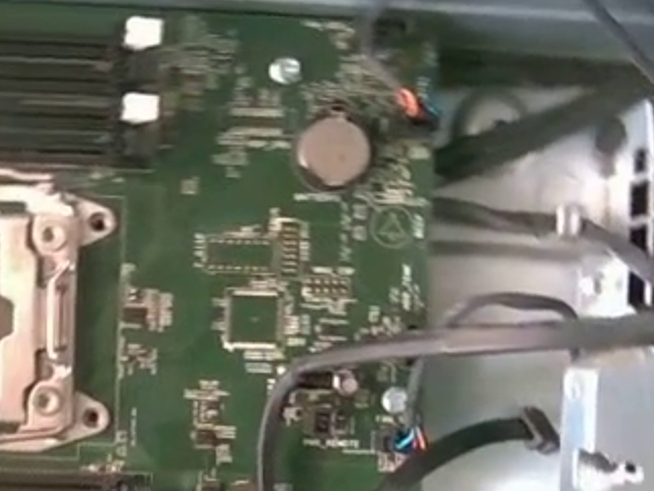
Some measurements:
- the depth at pixel x=553, y=263 in mm?
- Roughly 261 millimeters.
- the depth at the motherboard located at x=276, y=294 in mm?
- Roughly 232 millimeters.
- the depth at pixel x=573, y=441 in mm?
- Roughly 163 millimeters.
